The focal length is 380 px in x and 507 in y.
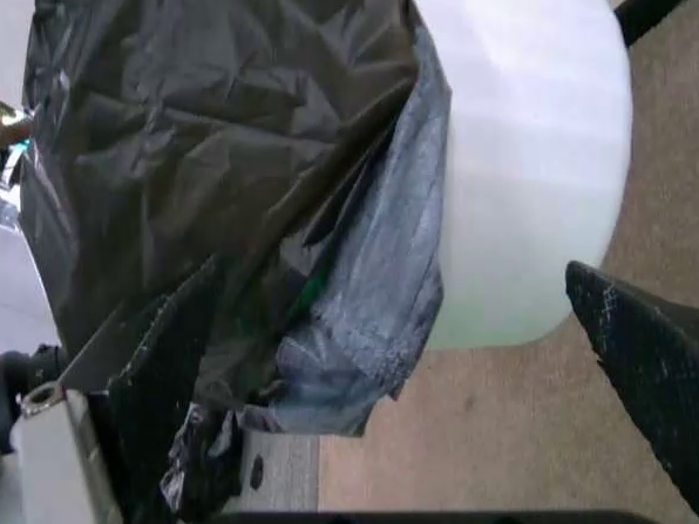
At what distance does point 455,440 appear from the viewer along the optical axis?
57.1cm

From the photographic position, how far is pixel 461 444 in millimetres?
561

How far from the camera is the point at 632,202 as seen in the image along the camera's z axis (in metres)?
0.476

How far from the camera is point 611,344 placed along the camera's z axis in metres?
0.098

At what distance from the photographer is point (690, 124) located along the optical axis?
45.2cm

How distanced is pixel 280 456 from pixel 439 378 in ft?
1.507

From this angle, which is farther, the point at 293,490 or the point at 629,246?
the point at 293,490

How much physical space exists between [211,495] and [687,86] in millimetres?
1108

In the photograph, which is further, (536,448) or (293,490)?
(293,490)

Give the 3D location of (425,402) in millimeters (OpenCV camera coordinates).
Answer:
(127, 177, 636)

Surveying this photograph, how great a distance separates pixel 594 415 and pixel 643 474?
6.2 centimetres

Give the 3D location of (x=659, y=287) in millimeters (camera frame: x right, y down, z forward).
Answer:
(353, 22, 426)

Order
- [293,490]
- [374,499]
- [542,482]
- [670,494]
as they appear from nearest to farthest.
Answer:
[670,494], [542,482], [374,499], [293,490]

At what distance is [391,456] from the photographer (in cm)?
65.6

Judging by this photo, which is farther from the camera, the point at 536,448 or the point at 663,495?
the point at 536,448

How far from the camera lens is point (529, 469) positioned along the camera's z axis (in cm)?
47.8

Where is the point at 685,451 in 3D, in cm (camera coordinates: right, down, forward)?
(6.9, 2.9, 7.6)

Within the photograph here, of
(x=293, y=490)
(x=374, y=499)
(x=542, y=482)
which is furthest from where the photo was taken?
(x=293, y=490)

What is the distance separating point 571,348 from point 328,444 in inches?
19.40

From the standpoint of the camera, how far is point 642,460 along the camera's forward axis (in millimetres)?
394

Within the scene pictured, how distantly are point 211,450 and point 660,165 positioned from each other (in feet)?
3.253

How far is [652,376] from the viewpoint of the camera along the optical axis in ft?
0.276

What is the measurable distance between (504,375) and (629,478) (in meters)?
0.170
